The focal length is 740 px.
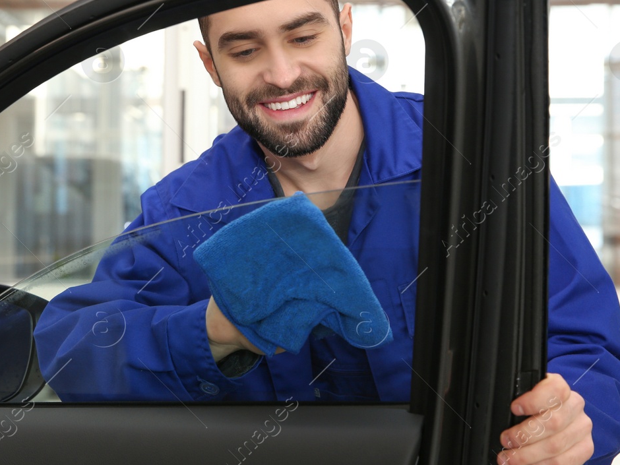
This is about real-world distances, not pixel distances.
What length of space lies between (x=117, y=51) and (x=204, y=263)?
3194mm

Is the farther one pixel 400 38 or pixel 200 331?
pixel 400 38

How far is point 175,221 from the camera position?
86 centimetres

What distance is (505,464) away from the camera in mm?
761

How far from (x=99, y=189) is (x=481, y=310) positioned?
326cm

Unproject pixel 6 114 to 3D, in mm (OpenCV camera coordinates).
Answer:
(-1601, -622, 3774)

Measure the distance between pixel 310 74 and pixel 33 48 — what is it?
561 millimetres

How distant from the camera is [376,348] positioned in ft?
2.72

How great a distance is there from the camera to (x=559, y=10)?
358cm

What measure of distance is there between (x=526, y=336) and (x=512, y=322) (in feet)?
0.07

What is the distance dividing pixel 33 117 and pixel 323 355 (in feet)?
10.9

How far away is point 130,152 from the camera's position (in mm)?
3708

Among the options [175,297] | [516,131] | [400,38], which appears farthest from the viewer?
[400,38]

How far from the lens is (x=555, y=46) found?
3.58m

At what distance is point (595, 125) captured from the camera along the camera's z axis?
3645 mm

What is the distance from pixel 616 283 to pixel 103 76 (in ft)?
8.81

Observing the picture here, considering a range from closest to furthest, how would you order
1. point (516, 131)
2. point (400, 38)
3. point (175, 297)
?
point (516, 131)
point (175, 297)
point (400, 38)

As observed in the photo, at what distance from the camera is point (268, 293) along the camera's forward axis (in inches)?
30.7

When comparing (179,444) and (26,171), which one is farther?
(26,171)

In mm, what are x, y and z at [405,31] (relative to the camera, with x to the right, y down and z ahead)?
(393, -837, 3108)

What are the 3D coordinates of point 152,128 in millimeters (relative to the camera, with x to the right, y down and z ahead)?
(-787, -521, 3646)

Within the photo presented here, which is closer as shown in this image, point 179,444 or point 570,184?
point 179,444

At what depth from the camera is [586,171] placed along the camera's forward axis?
12.0 feet
